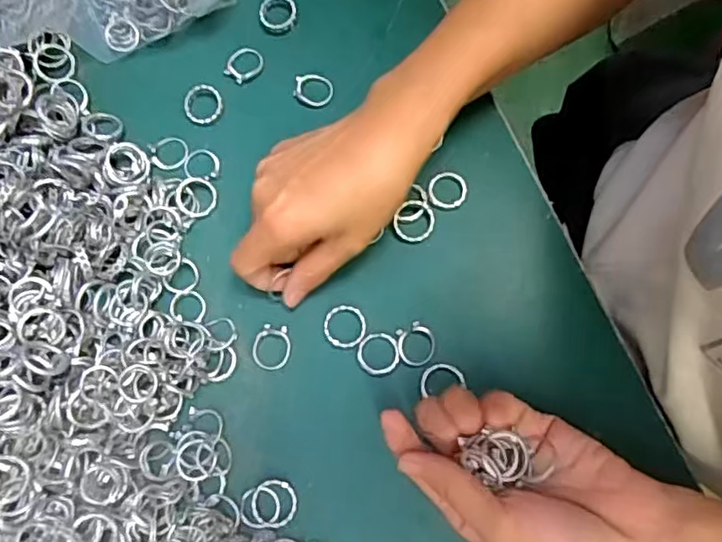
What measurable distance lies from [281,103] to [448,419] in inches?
8.58

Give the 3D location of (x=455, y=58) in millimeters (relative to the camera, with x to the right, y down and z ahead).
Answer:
(46, -103, 300)

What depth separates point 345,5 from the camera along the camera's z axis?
0.400 metres

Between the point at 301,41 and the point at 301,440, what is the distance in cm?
24.2

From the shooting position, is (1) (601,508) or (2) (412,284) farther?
(2) (412,284)

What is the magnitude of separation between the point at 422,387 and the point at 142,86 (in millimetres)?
250

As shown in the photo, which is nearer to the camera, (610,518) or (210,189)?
(610,518)

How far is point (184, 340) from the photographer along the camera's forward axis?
1.116 feet

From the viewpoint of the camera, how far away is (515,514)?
0.858ft

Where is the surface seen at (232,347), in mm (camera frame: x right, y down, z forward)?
(-72, 43, 343)

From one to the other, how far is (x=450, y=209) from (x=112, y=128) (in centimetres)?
21.2

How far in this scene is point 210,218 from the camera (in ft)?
1.183

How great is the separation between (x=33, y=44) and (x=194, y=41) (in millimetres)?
98

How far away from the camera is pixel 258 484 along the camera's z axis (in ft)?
1.068

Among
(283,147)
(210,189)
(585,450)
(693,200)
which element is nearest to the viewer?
(693,200)

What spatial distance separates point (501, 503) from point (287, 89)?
264mm

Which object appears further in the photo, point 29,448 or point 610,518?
point 29,448

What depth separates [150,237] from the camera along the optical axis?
1.156 feet

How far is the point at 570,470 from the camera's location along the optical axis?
28.0cm

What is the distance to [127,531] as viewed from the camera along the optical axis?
306mm

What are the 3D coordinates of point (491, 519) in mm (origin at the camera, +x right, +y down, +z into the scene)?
(55, 105, 262)

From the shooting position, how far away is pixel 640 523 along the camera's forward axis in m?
0.258

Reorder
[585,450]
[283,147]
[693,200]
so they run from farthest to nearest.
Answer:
[283,147] > [585,450] > [693,200]
